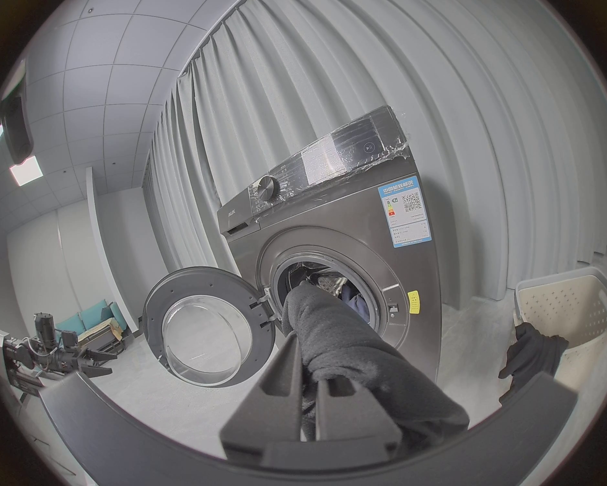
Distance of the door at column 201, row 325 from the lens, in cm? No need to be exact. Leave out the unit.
44
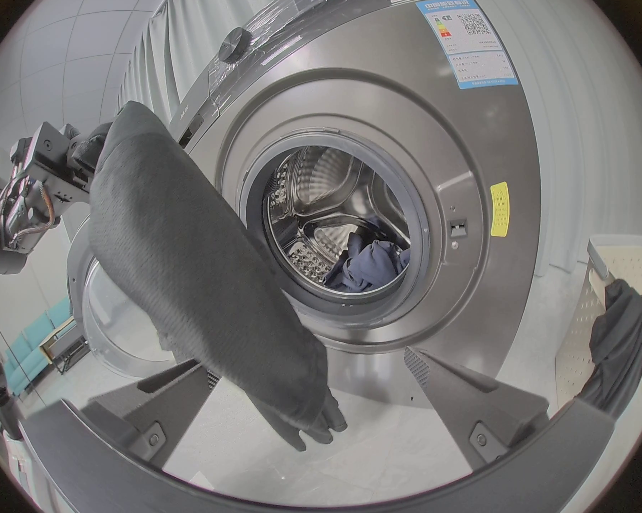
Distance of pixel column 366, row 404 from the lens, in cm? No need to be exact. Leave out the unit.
42
